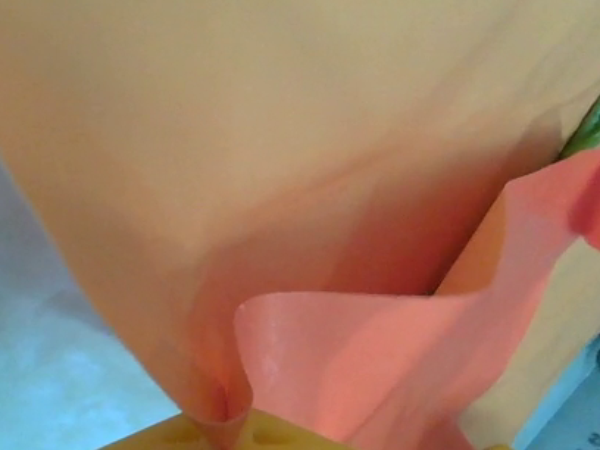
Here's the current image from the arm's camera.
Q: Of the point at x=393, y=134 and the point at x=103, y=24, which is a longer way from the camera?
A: the point at x=393, y=134
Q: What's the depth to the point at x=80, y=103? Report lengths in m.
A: 0.090 meters
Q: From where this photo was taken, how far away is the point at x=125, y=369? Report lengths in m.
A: 0.133 meters
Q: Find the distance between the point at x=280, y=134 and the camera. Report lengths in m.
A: 0.128 meters
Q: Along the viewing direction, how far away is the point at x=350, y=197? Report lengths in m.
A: 0.162 meters
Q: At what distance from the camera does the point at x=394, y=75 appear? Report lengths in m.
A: 0.146 meters
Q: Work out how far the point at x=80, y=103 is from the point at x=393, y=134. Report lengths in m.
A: 0.092 meters
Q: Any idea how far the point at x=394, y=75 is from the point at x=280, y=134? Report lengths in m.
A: 0.037 meters
